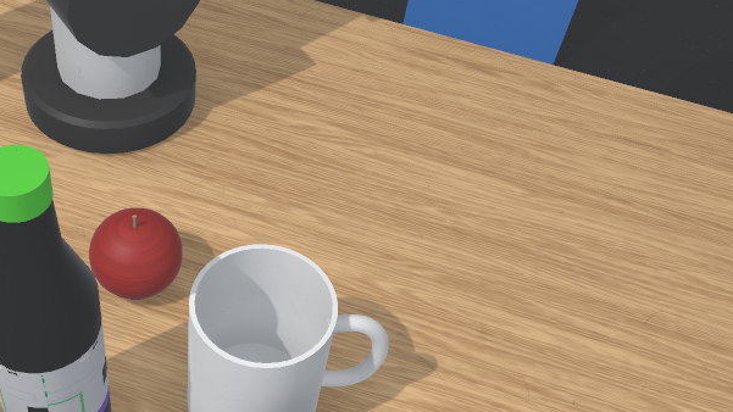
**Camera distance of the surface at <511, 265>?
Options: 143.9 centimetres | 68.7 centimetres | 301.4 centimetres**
68.7 centimetres

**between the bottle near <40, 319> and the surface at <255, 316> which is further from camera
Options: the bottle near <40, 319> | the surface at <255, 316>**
the surface at <255, 316>

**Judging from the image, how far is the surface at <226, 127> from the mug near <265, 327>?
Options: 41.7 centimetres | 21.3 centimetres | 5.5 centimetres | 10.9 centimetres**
21.3 centimetres

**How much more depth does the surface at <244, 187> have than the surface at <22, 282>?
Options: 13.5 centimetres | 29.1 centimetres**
29.1 centimetres

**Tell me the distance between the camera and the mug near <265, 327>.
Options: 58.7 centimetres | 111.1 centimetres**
58.7 centimetres

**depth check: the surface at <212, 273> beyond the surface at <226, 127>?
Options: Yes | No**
No

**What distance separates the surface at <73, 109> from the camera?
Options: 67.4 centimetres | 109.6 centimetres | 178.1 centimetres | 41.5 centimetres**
67.4 centimetres

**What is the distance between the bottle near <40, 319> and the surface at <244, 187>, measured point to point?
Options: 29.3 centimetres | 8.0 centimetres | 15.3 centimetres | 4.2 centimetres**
29.3 centimetres

